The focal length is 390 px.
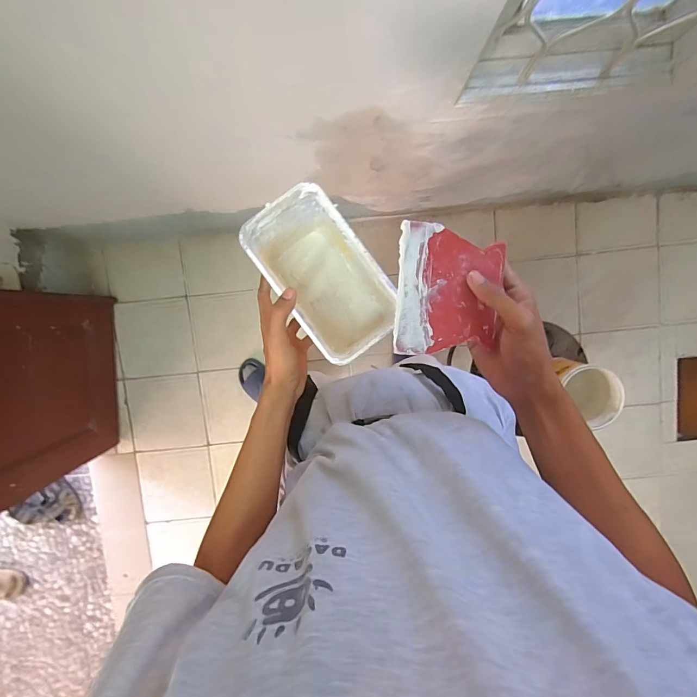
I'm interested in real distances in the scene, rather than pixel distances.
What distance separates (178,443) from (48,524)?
27.32 inches

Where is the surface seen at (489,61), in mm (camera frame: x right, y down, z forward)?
(259, -528, 716)

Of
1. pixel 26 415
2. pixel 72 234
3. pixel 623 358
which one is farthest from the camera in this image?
pixel 623 358

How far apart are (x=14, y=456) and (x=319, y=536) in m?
1.231

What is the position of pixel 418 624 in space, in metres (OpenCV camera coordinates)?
(0.036, 0.143, 0.201)

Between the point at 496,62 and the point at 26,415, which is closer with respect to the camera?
the point at 496,62

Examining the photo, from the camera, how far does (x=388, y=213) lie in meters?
1.473

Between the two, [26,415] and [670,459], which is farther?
[670,459]

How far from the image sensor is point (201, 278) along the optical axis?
1.531 metres

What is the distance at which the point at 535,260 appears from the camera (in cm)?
150.0

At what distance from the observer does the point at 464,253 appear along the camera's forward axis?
0.378m

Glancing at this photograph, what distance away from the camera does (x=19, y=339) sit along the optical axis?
112.2cm

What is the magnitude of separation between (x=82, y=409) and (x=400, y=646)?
1.488m

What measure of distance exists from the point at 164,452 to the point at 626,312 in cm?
195.6

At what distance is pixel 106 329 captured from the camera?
1505 millimetres

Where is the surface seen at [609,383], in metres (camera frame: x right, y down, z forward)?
(0.645, 0.085, 0.962)

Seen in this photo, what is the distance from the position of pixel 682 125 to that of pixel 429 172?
60.1 centimetres

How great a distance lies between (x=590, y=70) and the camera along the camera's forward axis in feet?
2.279

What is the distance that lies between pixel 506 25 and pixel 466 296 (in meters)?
0.541

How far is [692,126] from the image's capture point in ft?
3.090

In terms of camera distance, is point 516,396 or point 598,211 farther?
point 598,211

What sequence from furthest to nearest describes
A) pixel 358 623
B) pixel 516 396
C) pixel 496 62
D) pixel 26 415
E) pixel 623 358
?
pixel 623 358 > pixel 26 415 > pixel 496 62 > pixel 516 396 > pixel 358 623

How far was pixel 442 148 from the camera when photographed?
902 millimetres
